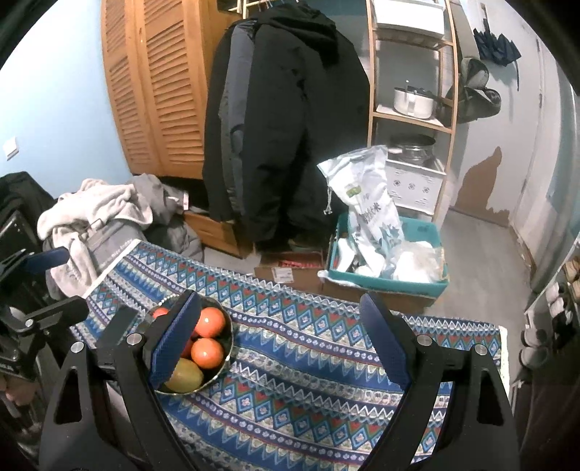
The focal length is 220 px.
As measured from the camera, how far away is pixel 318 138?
55.9 cm

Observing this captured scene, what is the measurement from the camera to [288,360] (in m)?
0.37

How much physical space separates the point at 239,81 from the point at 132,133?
0.76 metres

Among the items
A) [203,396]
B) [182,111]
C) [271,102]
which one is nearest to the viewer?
[203,396]

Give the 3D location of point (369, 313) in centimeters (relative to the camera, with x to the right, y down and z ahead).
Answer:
(4.4, 3.9, 9.8)

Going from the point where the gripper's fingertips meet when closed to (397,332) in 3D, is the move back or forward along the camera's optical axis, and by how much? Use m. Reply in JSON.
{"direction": "back", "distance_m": 0.055}

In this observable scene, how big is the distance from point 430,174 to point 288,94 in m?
0.49

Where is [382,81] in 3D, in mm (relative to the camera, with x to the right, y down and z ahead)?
(430, -647, 710)

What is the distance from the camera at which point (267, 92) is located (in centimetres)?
48.8

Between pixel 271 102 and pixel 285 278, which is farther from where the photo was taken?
pixel 285 278

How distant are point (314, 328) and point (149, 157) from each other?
41.40 inches

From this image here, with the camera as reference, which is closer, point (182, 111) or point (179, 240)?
point (182, 111)

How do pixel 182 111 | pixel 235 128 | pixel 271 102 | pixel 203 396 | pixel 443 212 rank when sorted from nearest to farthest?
pixel 203 396, pixel 271 102, pixel 235 128, pixel 182 111, pixel 443 212

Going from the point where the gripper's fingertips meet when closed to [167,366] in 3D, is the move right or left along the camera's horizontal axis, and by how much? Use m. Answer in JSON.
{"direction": "left", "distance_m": 0.046}

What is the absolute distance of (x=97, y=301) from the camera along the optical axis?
1.563ft

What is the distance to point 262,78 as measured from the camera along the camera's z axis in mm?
474

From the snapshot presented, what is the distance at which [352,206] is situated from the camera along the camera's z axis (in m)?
0.55

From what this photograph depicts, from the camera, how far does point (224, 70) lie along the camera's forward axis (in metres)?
0.53

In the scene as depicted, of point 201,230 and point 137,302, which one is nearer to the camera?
point 137,302

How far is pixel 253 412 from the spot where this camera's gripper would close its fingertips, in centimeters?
31.4

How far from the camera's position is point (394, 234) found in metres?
0.62

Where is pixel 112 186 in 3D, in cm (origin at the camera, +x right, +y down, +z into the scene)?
(-62.3, -17.8, 64.3)

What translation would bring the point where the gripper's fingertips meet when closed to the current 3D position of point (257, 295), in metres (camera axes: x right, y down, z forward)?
(-0.053, 0.104, 0.369)

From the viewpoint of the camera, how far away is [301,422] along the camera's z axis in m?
0.28

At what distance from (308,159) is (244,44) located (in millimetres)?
408

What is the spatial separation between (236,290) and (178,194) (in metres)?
0.77

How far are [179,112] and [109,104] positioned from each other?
653 millimetres
